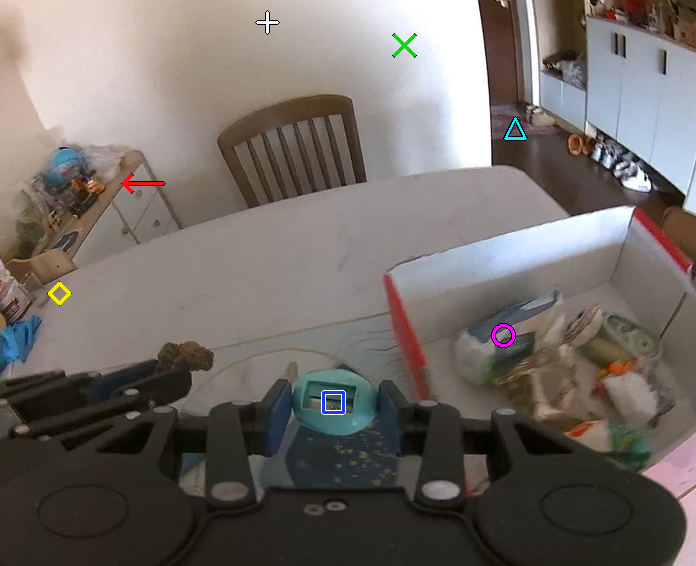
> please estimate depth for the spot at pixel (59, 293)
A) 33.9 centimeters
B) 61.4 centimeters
B
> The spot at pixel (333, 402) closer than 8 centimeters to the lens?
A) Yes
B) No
B
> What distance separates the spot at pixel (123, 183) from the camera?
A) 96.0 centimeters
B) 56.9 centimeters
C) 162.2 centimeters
A
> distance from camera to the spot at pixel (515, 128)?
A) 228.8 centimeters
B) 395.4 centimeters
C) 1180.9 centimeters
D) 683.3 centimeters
A
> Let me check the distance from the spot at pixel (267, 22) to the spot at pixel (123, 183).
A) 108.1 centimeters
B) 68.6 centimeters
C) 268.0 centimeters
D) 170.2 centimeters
B
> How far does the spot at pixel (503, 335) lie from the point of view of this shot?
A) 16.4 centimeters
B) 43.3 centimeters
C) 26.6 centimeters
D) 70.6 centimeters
C
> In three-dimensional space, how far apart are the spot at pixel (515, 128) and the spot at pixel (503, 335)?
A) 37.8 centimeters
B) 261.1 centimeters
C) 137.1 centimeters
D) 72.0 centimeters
B
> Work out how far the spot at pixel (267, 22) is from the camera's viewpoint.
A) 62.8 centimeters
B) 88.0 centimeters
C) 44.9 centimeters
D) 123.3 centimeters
B
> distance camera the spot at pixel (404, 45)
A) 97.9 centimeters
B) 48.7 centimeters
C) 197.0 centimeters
A
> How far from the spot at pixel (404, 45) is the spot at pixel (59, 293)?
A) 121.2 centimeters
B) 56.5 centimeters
A
